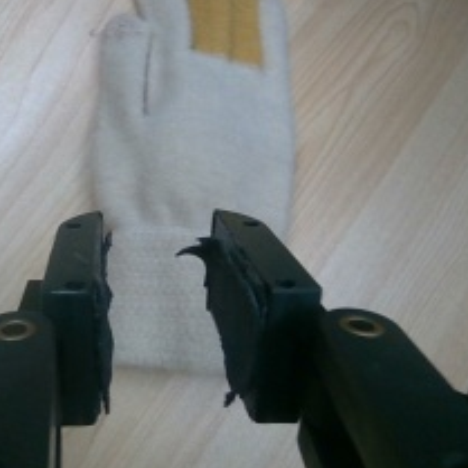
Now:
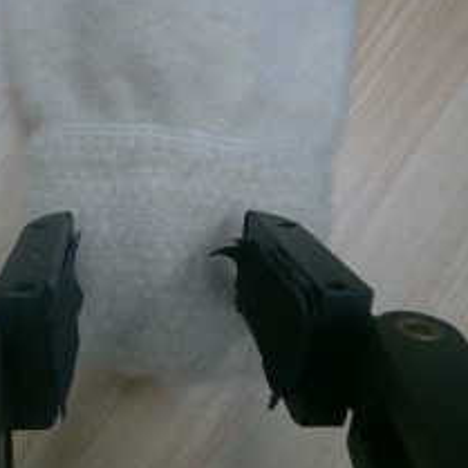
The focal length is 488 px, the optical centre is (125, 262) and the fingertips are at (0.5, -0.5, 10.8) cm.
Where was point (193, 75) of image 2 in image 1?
[203, 202]
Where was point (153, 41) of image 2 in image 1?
[181, 185]
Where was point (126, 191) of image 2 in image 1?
[167, 263]
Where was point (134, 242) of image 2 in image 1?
[173, 290]
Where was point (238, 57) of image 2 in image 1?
[227, 193]
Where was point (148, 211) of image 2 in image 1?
[180, 273]
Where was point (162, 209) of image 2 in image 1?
[187, 272]
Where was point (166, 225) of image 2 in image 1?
[190, 280]
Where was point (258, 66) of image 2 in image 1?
[239, 197]
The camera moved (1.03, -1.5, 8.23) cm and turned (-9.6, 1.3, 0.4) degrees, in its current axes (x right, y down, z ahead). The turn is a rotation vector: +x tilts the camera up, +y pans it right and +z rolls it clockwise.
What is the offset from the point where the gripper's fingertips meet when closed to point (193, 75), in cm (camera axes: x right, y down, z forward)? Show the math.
Match in image 1: (203, 202)
Lens distortion: small
Corrected for the turn = (203, 202) rotated by (9.6, -1.3, -0.4) degrees = (194, 116)
Shift in y = 116 − 75 = 41 px
Pixels from centre = 116 − 262 = -146 px
Depth = (focal length × move down − pixels from centre × move ahead) ÷ shift = (488 × (-1.5) − (-146) × 8.23) ÷ 41 = (-732 − (-1201.58)) ÷ 41 = 469.58 ÷ 41 = 11.5 cm
Right of the camera = (x − centre x) × depth ÷ focal length = (193 − 125) × 11.5 ÷ 488 = 1.6 cm
Down from the camera = (y − centre y) × depth ÷ focal length = (75 − 262) × 11.5 ÷ 488 = -4.4 cm
From the fingertips = (right, down, depth) − fingertips = (1.6, -4.4, 11.5) − (0.5, -0.5, 10.8) = (1.1, -3.9, 0.7) cm
Between the fingers? no
